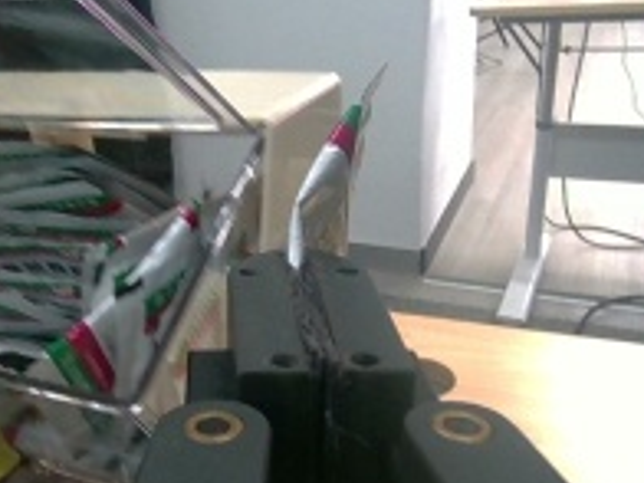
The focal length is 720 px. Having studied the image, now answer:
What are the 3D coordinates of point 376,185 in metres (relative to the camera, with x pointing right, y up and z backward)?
(0.141, 0.151, -2.000)

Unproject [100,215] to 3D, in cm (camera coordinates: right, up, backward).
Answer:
(-7.7, 0.9, -24.1)

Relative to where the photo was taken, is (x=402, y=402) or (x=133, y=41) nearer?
(x=402, y=402)

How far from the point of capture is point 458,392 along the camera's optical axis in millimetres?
502

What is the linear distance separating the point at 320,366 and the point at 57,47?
12.4cm

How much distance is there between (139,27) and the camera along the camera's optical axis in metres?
0.15

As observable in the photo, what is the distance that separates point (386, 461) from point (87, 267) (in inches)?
6.35

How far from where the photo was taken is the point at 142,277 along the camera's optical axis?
0.20 m

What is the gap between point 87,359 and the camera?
0.617ft

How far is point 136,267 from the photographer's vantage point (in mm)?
201

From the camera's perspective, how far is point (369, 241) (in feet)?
6.78

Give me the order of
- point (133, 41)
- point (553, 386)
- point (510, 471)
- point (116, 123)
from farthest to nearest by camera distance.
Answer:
1. point (553, 386)
2. point (116, 123)
3. point (133, 41)
4. point (510, 471)

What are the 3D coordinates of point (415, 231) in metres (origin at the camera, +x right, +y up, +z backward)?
(0.250, 0.025, -2.019)

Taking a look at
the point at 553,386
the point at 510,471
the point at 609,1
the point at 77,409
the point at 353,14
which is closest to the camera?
the point at 510,471

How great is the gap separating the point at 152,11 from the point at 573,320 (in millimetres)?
1357

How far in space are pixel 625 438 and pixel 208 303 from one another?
1.148 ft

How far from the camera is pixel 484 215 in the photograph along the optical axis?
2387mm

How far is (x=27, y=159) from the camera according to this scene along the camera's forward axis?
239 mm

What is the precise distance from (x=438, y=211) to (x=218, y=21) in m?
0.84

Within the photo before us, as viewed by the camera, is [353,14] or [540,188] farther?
[540,188]

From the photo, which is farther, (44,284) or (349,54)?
(349,54)

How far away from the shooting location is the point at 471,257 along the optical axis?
211.3 cm

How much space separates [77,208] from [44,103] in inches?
1.59
